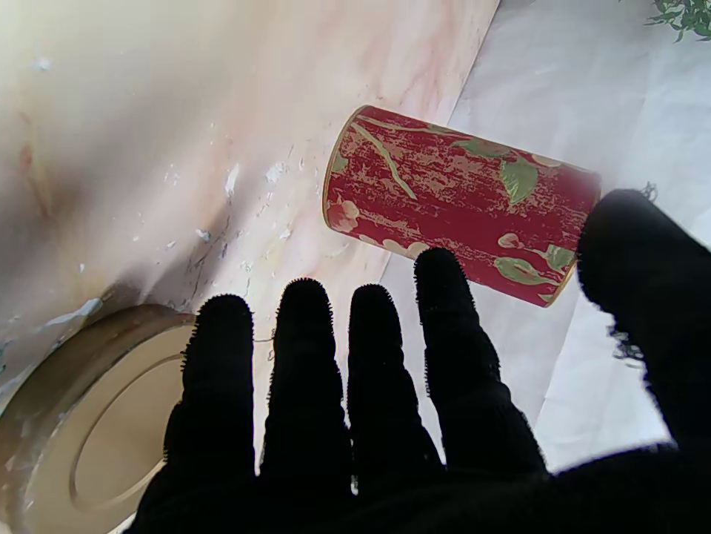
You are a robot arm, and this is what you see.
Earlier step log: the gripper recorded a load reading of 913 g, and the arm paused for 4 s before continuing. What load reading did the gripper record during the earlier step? 913 g
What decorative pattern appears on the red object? The red object is decorated with a botanical pattern of green leaves, stems and pale pinkish blossoms or buds.
Quick one: depth of the point at (75, 415)? Answer in m. 0.130 metres
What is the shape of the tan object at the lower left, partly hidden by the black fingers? Round, with a raised rim
Camera distance of the spot at (571, 421)? Answer in m. 0.419 metres
Distance of the spot at (27, 288) from the lens? Answer in m. 0.123 metres
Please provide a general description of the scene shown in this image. A black, fabric-covered hand-like gripper with spread fingers extends from the bottom of the view toward a red cylindrical container lying across a worn, pinkish marbled surface and a white sheet-like surface. A round, tan and brownish metallic-looking object is partly visible at the lower left, and some green foliage appears in the upper right corner.
